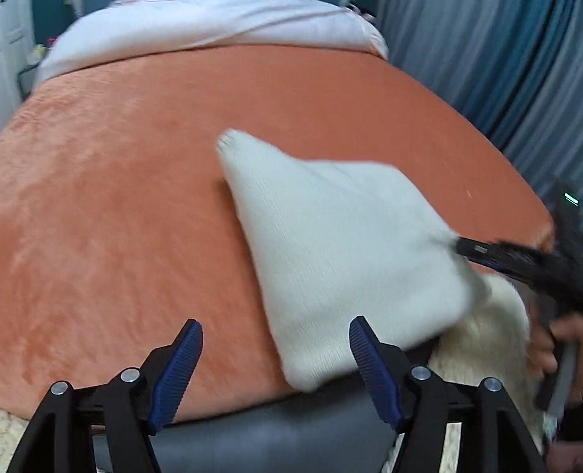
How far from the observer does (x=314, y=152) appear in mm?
488

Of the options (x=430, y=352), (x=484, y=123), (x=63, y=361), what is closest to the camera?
(x=63, y=361)

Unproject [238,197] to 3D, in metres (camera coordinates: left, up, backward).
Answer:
(0.058, 0.043, -0.287)

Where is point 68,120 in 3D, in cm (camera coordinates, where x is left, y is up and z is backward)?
(50.0, 28.1, -40.7)

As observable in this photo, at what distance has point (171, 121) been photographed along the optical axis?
1.494 ft

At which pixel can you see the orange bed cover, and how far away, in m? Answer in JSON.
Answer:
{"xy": [124, 211], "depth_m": 0.293}

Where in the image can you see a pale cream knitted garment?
(344, 246)

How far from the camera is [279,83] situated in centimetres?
68.4

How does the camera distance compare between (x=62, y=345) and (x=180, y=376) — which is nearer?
(x=180, y=376)

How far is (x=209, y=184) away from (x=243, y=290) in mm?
168

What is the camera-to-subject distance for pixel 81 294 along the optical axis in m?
0.21

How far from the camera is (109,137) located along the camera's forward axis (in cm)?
38.5

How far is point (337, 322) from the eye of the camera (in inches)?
8.30

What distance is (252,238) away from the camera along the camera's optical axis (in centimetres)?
27.0

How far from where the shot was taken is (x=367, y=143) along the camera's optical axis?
1.879 ft

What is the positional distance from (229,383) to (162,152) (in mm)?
354

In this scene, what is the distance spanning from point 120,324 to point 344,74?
3.502 feet

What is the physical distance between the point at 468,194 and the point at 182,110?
2.327 ft

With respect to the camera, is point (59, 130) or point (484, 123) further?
point (484, 123)

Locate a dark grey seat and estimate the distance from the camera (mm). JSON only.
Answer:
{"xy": [262, 458], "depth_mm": 185}
